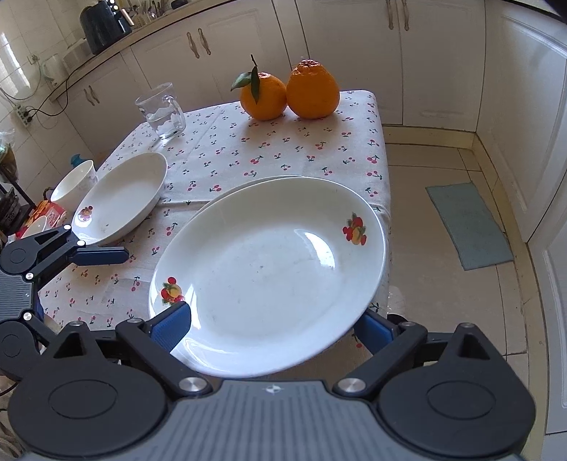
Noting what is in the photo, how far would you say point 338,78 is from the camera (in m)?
0.994

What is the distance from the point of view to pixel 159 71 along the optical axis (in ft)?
3.523

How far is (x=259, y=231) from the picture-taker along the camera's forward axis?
0.716 ft

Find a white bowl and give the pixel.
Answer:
(73, 181)

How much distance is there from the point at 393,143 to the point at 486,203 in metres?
0.527

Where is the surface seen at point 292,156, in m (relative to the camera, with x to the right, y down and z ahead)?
(0.011, -0.095, 0.337)

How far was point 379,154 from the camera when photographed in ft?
1.022

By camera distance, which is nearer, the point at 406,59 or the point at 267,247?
the point at 267,247

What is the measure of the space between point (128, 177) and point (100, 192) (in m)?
0.057

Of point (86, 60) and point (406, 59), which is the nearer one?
point (406, 59)

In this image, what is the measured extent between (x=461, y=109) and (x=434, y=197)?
1.523 ft

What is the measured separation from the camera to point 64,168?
139.4 cm

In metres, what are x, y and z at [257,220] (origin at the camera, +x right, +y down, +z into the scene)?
(-0.021, -0.008, 0.220)

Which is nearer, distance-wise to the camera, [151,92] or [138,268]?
[138,268]

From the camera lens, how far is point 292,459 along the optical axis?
34 mm

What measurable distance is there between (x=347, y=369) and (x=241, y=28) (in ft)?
3.916

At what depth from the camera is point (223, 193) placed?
319mm

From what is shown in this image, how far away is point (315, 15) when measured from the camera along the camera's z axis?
786 millimetres
